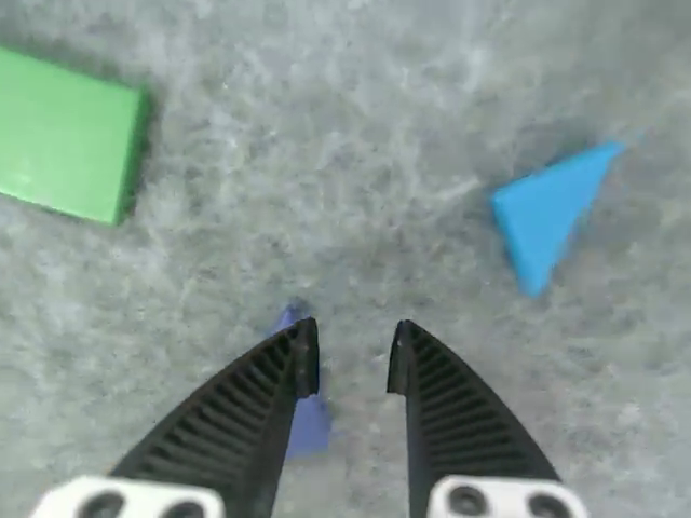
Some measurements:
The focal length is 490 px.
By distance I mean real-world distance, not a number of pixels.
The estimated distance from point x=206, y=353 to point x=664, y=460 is 173 mm.
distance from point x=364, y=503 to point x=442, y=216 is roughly 111 mm
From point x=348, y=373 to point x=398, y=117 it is 83 mm.
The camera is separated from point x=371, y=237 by 145 mm.
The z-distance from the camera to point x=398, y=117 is 134 mm.
